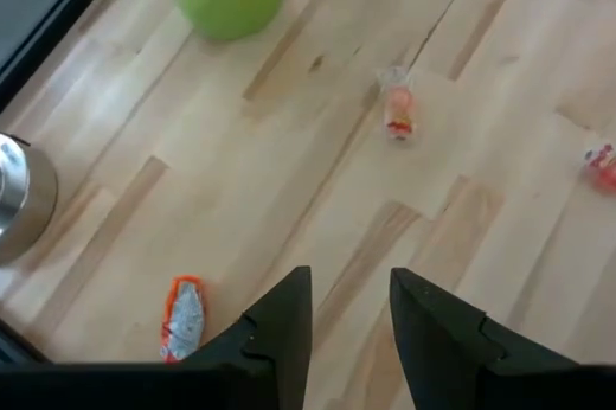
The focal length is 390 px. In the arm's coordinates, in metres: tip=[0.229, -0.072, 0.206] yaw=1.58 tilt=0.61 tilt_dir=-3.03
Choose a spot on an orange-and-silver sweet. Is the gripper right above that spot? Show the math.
Orange-and-silver sweet: pixel (181, 319)
Going straight down, the gripper lands at: (349, 307)
Gap right in the image ~ -0.136 m
Gap up in the image ~ -0.009 m
Image right, in the arm's axes = (cos(yaw), sin(yaw)) = (cos(1.58), sin(1.58)) = (-0.009, 1.000)
Image up, in the arm's axes = (-sin(yaw), cos(yaw)) = (-1.000, -0.009)
Move = gap right * image right + gap up * image up = -0.136 * (-0.009, 1.000) + (-0.009) * (-1.000, -0.009) = (0.010, -0.136) m
Goal = tip + move = (0.229, -0.072) + (0.010, -0.136) = (0.239, -0.208) m
Distance to move = sqrt(0.010**2 + (-0.136)**2) = 0.136 m
Lined up (within 0.02 m)? 0.136 >= 0.02, so no
